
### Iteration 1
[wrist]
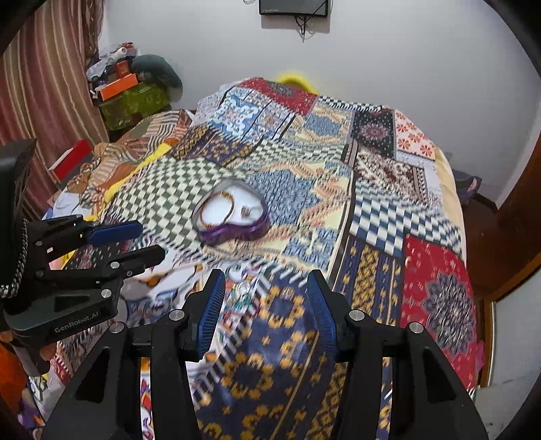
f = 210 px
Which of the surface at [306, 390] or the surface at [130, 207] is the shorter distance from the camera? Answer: surface at [306, 390]
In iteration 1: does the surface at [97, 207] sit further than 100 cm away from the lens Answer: No
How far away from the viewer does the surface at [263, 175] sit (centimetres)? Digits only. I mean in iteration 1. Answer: 33.9

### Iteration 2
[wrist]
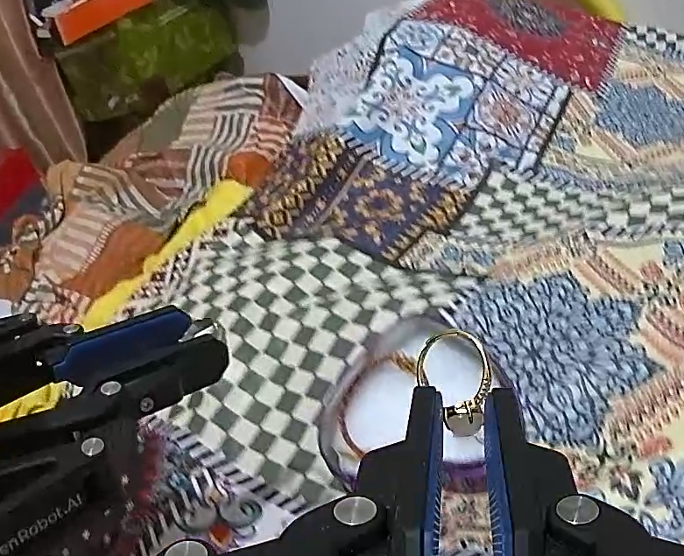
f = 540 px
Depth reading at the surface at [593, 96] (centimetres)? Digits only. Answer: 53.1
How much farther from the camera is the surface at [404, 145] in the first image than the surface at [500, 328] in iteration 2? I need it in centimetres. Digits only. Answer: 16.4
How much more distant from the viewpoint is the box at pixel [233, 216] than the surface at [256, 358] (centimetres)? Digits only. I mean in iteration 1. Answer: 11.5
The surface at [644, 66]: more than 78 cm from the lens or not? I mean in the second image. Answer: No
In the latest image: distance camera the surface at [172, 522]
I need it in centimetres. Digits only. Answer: 27.2
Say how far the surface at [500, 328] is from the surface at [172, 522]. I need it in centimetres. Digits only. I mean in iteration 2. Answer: 22.0
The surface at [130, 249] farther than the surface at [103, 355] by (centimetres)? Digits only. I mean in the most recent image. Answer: 59.9
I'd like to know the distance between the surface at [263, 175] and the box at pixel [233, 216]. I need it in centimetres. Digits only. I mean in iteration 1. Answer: 11.1
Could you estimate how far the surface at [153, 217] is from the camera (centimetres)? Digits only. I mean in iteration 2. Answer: 89.0
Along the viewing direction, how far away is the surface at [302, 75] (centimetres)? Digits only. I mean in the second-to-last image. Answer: 106.8
